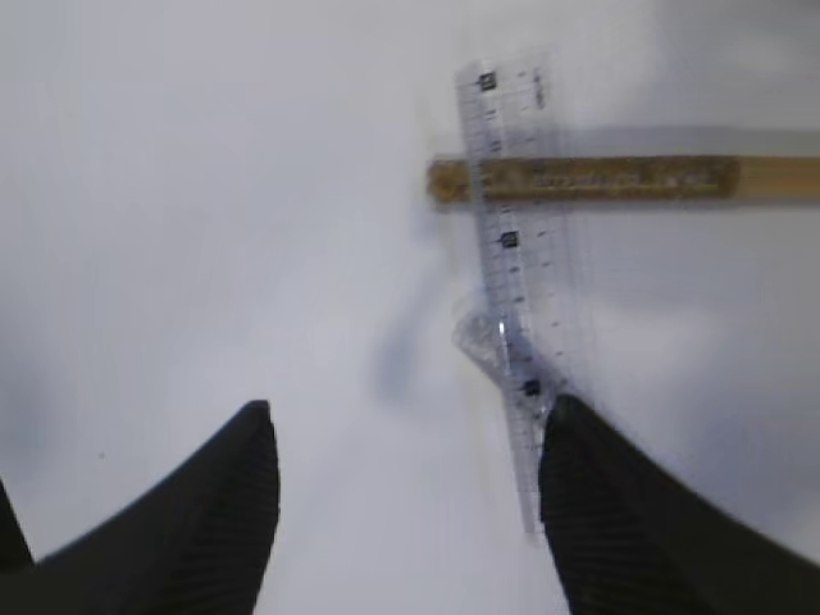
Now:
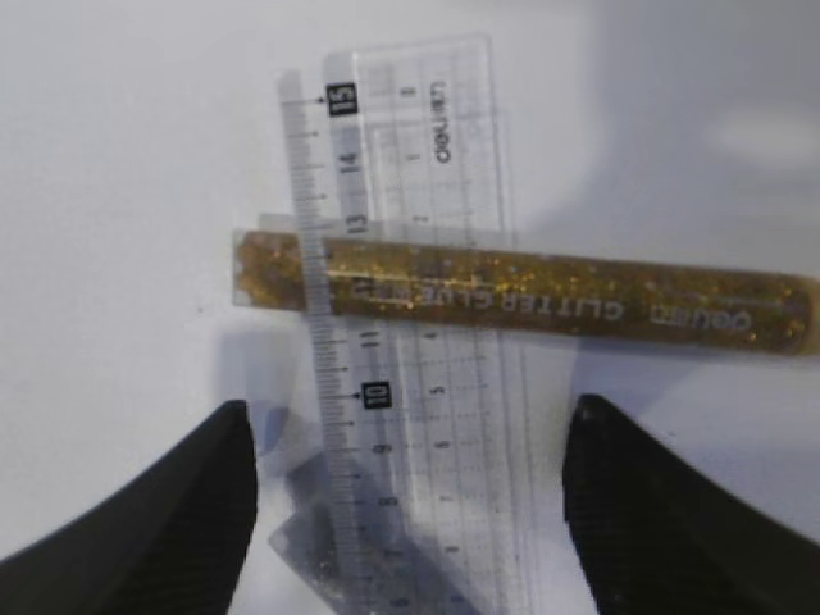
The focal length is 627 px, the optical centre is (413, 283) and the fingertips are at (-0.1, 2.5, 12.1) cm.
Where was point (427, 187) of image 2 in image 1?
[532, 123]
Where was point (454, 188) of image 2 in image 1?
[547, 122]
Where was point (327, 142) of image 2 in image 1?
[480, 105]
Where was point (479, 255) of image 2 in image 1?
[563, 159]
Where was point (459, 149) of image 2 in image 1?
[549, 101]
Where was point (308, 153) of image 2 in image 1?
[471, 111]
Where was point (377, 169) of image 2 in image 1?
[506, 116]
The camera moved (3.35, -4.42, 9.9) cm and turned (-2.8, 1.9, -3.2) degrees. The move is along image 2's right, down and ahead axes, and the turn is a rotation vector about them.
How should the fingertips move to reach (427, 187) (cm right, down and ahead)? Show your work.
Same point in image 1: (532, 123)
Lens distortion: small
Corrected for the turn = (532, 123) rotated by (2.8, -1.9, 3.2) degrees = (522, 97)
Parallax in x = 522 - 427 = 95 px
Pixels from centre = 522 - 413 = 109 px
Depth = (focal length · move right - pixels from centre · move ahead) / parallax = (627 · 3.35 - 109 · 9.9) / 95 = (2100.45 - 1079.1) / 95 = 1021.35 / 95 = 10.8 cm
Right of the camera = (x - centre x) · depth / focal length = (427 - 413) · 10.8 / 627 = 0.2 cm
Down from the camera = (y - centre y) · depth / focal length = (187 - 283) · 10.8 / 627 = -1.7 cm
Offset = (right, down, depth) - fingertips = (0.2, -1.7, 10.8) - (-0.1, 2.5, 12.1) = (0.3, -4.2, -1.3) cm
If I closed now, would that point be between the fingertips? no
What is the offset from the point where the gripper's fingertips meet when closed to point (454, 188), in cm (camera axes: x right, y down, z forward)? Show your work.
Same point in image 1: (547, 122)
Lens distortion: small
Corrected for the turn = (547, 122) rotated by (2.8, -1.9, 3.2) degrees = (537, 97)
Parallax in y = 97 - 188 = -91 px
Pixels from centre = 97 - 283 = -186 px
Depth = (focal length · move down - pixels from centre · move ahead) / parallax = (627 · (-4.42) - (-186) · 9.9) / (-91) = (-2771.34 - (-1841.4)) / (-91) = -929.94 / (-91) = 10.2 cm
Right of the camera = (x - centre x) · depth / focal length = (454 - 413) · 10.2 / 627 = 0.7 cm
Down from the camera = (y - centre y) · depth / focal length = (188 - 283) · 10.2 / 627 = -1.5 cm
Offset = (right, down, depth) - fingertips = (0.7, -1.5, 10.2) - (-0.1, 2.5, 12.1) = (0.8, -4.0, -1.9) cm
If I closed now, would that point be between the fingertips? no
